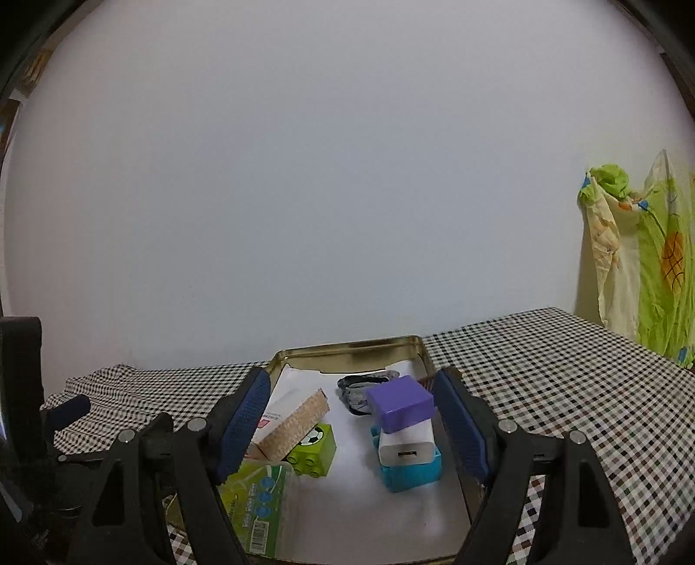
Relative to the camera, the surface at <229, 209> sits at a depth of 40.1 cm.
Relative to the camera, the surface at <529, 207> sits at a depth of 41.3 cm.
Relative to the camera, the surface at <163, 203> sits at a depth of 38.8 cm.
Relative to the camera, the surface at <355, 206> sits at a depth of 40.8 cm.
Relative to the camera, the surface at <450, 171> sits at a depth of 39.6 cm.
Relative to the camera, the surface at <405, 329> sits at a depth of 45.9 cm.
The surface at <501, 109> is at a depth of 36.1 cm.
